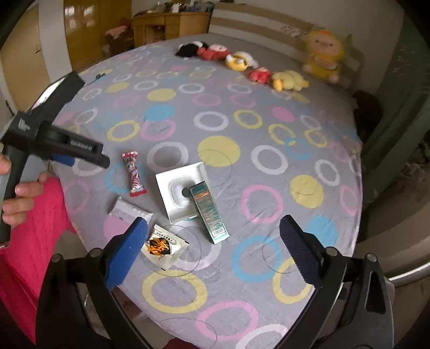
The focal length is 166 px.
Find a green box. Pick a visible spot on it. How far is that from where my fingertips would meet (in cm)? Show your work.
Where the fingertips would meet: at (217, 218), depth ≈ 12.9 cm
Green box: at (210, 212), depth ≈ 30.1 cm
Forward = object depth - fingertip depth = 30.1 - 12.9 = 17.2 cm
Right of the fingertips ≈ -1.1 cm
Down from the fingertips ≈ 3.7 cm
Total distance = √(forward² + right² + down²) = √(17.2² + (-1.1)² + 3.7²) = 17.6 cm
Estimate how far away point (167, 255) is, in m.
0.276
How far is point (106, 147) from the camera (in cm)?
40.2
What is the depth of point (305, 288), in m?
0.250
